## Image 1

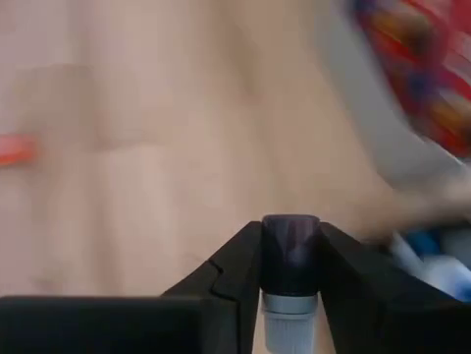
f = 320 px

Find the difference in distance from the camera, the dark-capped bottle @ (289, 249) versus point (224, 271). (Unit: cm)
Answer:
Approx. 2.2 centimeters.
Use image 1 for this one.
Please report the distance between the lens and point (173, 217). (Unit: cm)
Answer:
Approx. 23.6 centimeters.
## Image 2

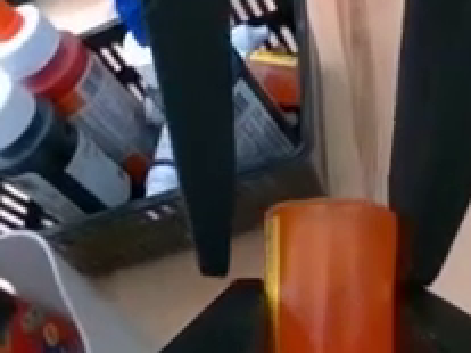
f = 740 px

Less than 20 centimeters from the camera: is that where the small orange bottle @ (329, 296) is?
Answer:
Yes.
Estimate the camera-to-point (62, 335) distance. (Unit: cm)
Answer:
Approx. 27.6 centimeters.
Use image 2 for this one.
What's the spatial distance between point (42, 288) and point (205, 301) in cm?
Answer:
Approx. 6.9 centimeters.
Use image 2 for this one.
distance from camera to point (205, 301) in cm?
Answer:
Approx. 30.1 centimeters.
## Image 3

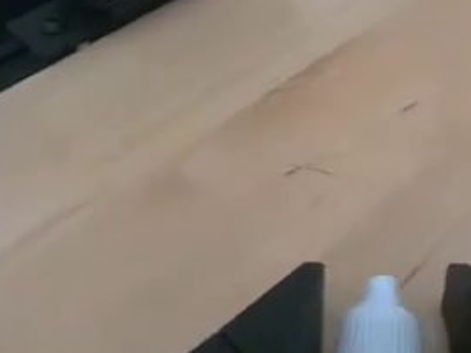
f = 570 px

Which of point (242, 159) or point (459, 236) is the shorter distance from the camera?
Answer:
Point (459, 236).
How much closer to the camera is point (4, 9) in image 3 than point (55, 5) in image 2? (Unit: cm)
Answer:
30.8 centimeters.
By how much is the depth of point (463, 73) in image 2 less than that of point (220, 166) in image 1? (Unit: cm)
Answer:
15.3 centimeters.
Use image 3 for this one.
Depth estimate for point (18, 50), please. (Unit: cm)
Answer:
Approx. 17.0 centimeters.
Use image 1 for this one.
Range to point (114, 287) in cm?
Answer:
Approx. 21.9 centimeters.
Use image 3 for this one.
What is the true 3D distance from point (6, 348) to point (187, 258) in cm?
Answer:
Approx. 3.5 centimeters.
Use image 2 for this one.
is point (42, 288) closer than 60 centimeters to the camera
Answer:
Yes.
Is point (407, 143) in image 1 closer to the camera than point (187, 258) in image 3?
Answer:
No.
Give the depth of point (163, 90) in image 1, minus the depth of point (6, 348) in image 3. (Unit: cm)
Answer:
15.2 centimeters.
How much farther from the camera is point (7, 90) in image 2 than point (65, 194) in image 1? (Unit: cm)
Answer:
4.1 centimeters.
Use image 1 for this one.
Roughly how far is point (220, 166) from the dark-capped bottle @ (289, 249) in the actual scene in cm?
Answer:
Approx. 16.2 centimeters.
